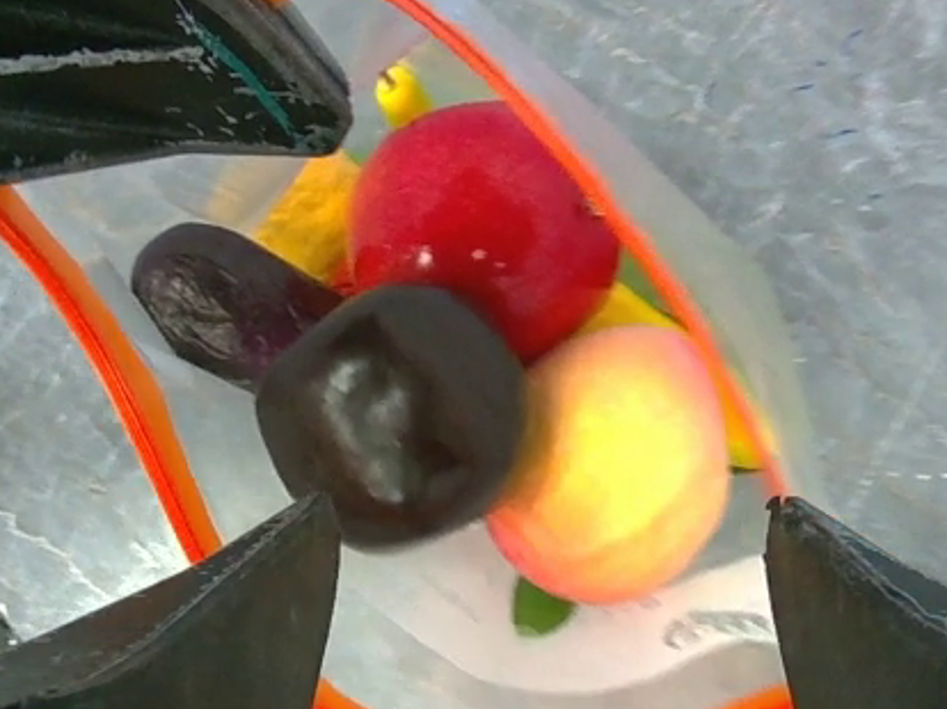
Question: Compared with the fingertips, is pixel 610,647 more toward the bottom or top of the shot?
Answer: Bottom.

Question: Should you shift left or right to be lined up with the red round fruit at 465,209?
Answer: left

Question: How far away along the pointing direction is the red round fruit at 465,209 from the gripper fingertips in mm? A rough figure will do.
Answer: 97

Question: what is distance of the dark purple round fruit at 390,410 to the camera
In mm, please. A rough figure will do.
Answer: 187

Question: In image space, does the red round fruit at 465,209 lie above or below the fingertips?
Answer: Above.

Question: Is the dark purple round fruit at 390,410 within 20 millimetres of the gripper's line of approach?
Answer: No.

